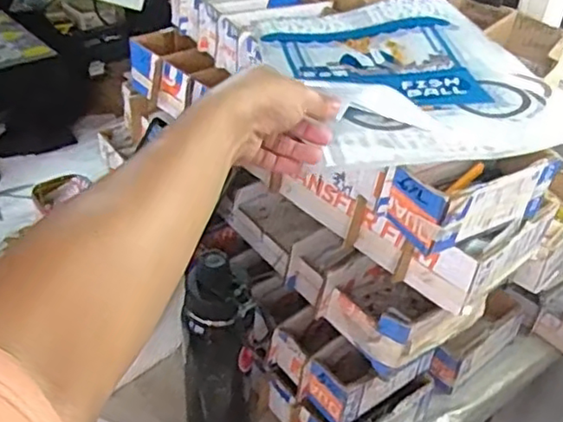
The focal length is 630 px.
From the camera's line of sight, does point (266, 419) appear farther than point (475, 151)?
Yes

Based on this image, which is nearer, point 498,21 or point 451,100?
point 451,100

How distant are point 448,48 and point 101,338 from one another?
580mm

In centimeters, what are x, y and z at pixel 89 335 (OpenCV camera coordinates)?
(-9.5, 6.2, 31.2)

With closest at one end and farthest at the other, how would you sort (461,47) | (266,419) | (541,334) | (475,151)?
(475,151) → (461,47) → (266,419) → (541,334)

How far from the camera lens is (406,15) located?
81.1cm

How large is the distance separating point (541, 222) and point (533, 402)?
0.852 metres

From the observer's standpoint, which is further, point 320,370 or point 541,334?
point 541,334

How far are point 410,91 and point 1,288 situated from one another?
49.6cm

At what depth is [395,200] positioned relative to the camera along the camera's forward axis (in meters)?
0.603

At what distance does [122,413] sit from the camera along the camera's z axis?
828 millimetres

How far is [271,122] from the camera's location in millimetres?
473

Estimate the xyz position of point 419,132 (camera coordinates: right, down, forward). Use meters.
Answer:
(0.132, -0.075, 0.598)

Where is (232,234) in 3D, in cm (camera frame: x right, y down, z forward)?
(-6.9, 3.3, 88.7)

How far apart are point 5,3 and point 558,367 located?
6.900 ft

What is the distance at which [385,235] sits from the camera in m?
0.679

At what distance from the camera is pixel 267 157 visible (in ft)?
1.820

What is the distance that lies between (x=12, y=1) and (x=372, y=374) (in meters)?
2.070

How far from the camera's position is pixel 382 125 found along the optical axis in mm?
612

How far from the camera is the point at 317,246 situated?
757 mm

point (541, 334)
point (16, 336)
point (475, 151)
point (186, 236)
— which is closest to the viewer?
point (16, 336)

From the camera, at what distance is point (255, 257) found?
0.851 m

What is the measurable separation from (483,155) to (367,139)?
10.9cm
